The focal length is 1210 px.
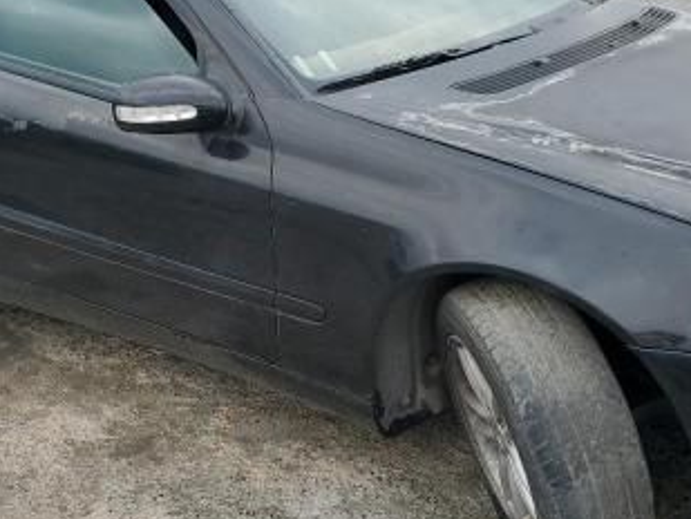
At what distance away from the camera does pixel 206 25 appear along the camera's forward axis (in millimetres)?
3036

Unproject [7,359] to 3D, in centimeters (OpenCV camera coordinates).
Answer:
(-111, 33, 404)

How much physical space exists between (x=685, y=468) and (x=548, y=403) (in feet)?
2.55

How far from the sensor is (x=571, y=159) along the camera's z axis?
99.8 inches

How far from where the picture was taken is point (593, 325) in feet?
8.30

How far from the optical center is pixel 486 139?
2641 millimetres

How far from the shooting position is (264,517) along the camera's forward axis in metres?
3.04

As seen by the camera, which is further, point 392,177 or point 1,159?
point 1,159

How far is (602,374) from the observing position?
8.07 feet

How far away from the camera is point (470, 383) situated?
2.71 metres

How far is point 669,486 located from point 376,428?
748 millimetres

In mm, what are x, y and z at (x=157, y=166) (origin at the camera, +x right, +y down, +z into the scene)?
(-474, -235, 3084)

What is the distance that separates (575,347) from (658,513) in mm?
693

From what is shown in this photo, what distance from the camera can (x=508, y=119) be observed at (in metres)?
2.74

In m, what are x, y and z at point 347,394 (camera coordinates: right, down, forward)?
(0.01, 0.33, 2.93)

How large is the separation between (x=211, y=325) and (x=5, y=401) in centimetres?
94

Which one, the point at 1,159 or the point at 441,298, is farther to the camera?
the point at 1,159

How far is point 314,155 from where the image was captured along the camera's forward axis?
281cm

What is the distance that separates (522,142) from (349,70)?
0.59m

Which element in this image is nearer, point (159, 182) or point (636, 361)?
point (636, 361)

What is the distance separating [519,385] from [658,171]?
53 cm
